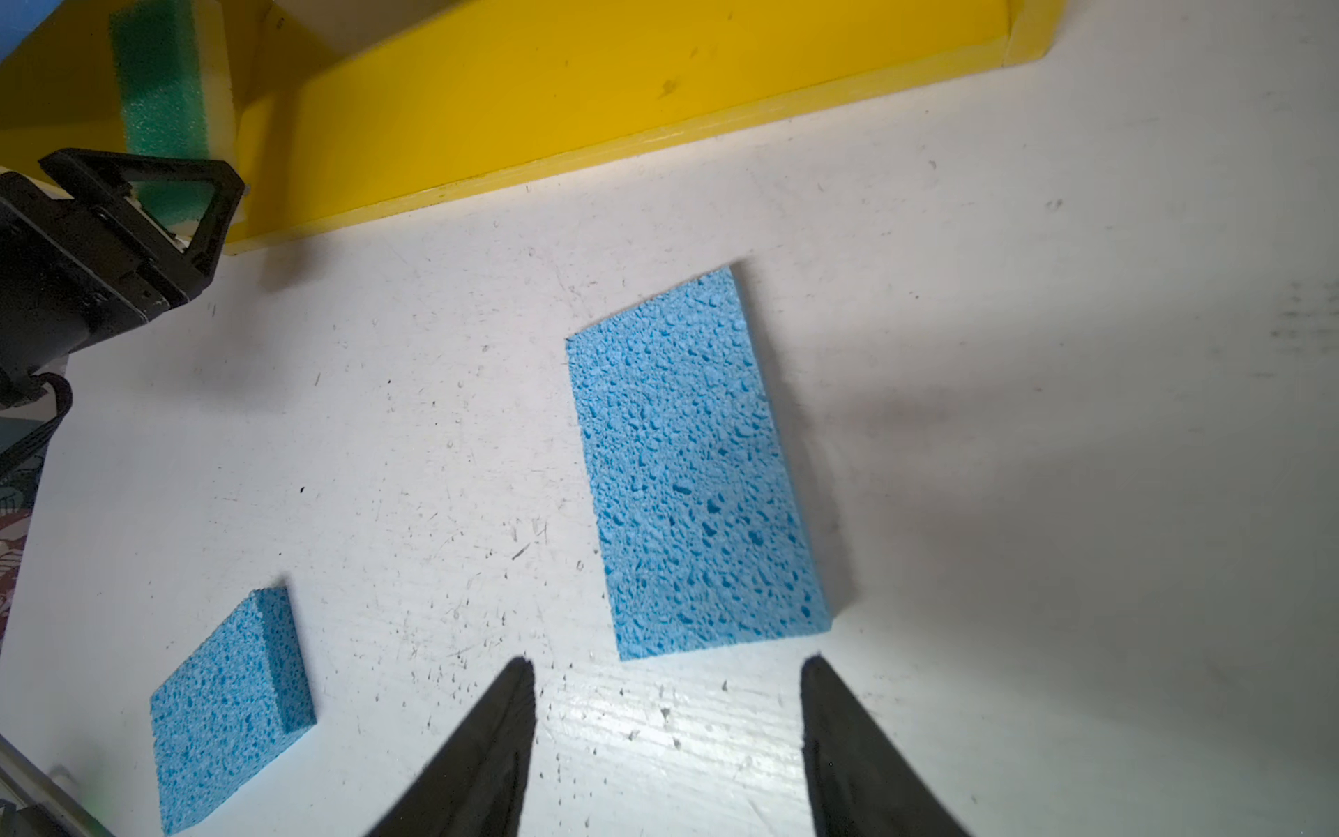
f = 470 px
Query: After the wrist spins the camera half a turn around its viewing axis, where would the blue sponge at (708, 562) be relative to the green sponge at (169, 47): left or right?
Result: left
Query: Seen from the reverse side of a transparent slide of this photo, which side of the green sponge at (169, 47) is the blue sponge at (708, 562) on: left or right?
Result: left
